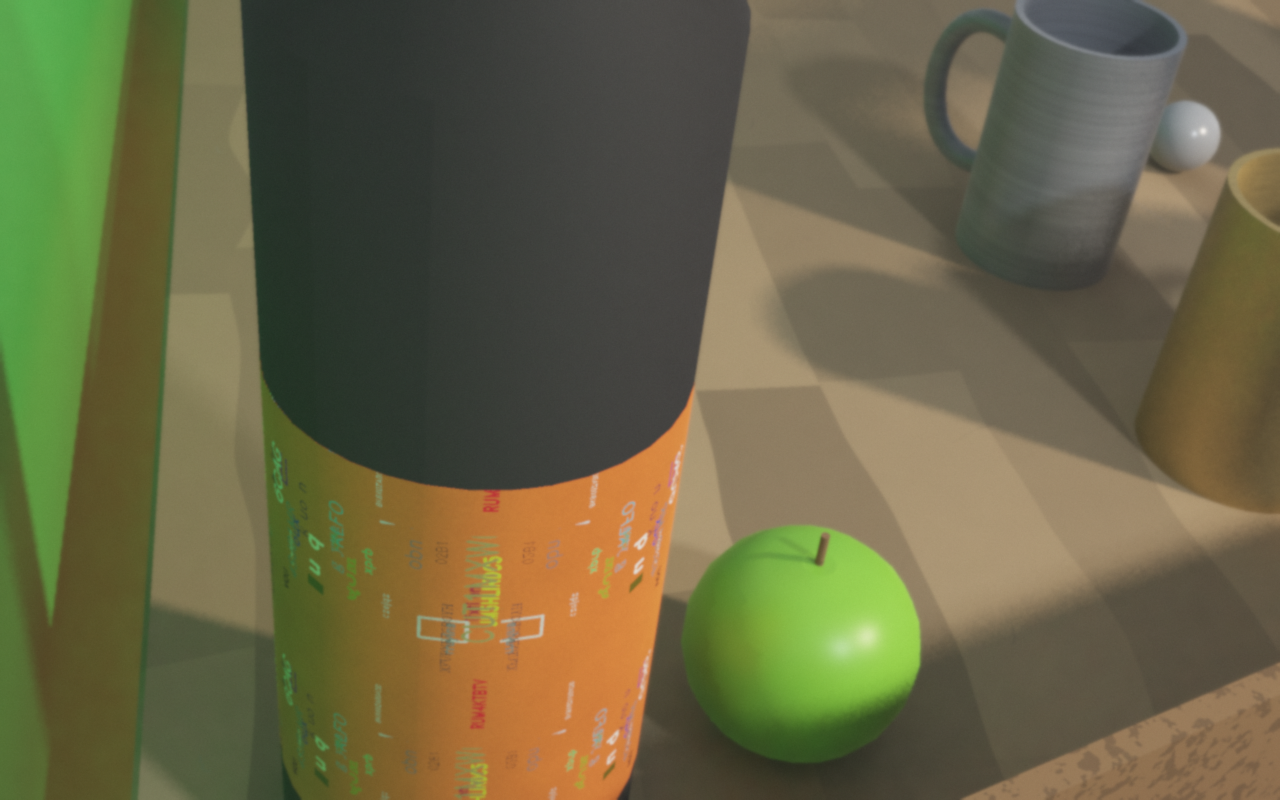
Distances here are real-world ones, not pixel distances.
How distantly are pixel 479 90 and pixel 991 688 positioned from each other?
30.0 centimetres

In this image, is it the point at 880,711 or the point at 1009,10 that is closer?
the point at 880,711

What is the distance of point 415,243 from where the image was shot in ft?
0.836

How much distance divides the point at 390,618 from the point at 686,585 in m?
0.196

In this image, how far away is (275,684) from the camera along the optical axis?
1.460 ft

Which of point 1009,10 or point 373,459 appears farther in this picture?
point 1009,10

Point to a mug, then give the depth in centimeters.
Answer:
[1056,133], 61.3 centimeters

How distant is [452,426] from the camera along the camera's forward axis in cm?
27.7

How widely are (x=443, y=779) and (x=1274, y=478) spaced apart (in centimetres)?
33.7

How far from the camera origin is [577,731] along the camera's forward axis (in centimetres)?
34.0

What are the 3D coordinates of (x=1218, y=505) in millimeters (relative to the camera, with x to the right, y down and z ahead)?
(204, 37, 553)

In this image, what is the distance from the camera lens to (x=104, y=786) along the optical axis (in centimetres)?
59.6

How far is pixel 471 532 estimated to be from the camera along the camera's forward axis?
292 mm

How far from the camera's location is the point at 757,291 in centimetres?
63.0

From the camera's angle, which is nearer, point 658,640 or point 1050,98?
point 658,640

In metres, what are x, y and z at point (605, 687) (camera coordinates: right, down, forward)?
(-0.007, 0.062, 0.338)

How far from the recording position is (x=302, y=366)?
284 mm

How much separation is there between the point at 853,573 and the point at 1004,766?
8.1 cm
